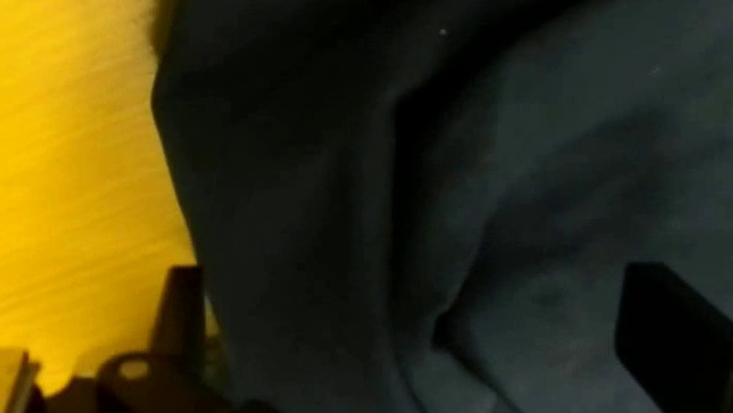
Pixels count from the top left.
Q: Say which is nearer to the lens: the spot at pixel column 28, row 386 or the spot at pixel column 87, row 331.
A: the spot at pixel column 28, row 386
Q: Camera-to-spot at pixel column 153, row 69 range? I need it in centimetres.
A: 23.1 centimetres
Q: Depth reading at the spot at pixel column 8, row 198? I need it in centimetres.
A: 24.7 centimetres
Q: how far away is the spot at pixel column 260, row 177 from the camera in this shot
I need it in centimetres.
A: 22.1 centimetres
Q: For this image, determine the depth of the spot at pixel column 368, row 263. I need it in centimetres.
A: 22.0 centimetres
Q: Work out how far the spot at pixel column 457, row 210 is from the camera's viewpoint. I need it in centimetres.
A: 22.4 centimetres
